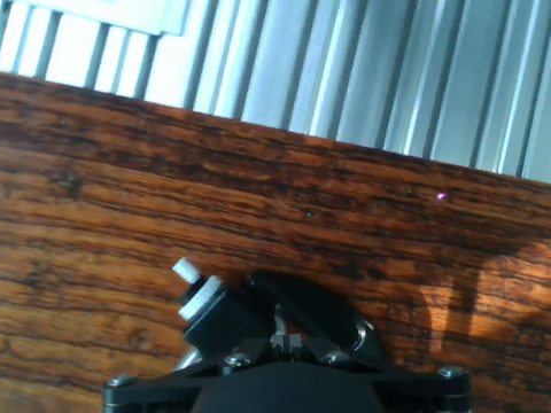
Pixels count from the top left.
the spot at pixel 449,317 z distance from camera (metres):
0.41
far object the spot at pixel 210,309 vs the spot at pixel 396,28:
spot at pixel 396,28
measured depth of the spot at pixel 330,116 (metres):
0.42
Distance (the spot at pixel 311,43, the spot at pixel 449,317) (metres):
0.25
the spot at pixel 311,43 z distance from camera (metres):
0.42
